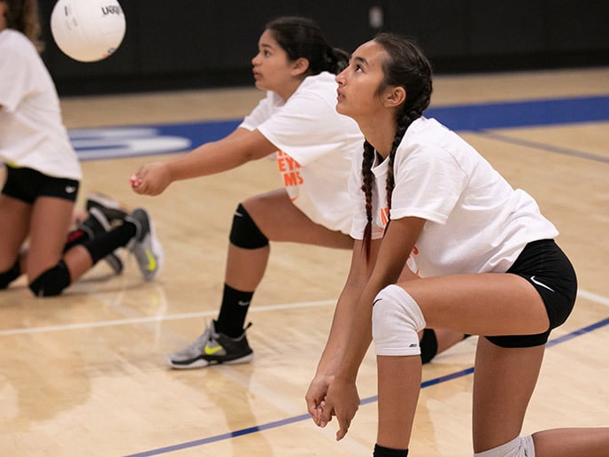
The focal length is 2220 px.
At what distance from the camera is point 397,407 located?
192 inches

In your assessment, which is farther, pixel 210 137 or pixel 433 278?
pixel 210 137

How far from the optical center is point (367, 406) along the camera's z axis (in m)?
6.93

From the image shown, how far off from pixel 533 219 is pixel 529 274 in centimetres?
21

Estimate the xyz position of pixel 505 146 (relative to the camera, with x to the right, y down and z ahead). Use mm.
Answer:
(1480, -602, 16284)

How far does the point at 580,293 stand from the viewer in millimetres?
9158

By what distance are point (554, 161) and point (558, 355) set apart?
750 cm

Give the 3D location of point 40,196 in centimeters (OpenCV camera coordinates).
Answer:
(-118, -14, 990)

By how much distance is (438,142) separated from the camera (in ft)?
16.8

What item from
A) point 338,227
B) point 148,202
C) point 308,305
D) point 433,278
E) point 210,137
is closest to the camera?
point 433,278

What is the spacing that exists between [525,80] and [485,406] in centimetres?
1921

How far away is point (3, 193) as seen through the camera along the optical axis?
33.5 feet

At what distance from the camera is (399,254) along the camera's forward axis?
515 cm

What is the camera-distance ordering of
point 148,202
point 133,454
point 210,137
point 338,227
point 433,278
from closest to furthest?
point 433,278, point 133,454, point 338,227, point 148,202, point 210,137

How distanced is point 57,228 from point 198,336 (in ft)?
5.00

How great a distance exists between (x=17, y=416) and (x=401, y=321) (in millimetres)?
2243

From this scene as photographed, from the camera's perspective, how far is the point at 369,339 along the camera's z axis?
5250 mm

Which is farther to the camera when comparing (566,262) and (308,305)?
(308,305)

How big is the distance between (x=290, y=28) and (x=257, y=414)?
4.62 ft

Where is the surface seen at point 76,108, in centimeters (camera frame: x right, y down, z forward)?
(-215, -113, 2092)

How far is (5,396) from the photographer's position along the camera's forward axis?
7.19 meters

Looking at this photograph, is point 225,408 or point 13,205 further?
point 13,205

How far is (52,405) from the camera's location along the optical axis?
7.02m
